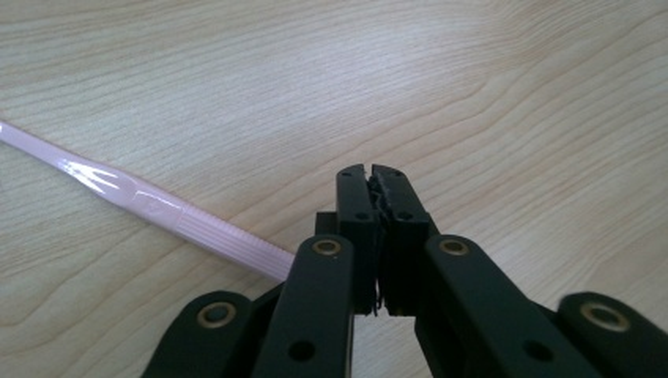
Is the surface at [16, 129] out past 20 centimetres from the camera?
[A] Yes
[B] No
B

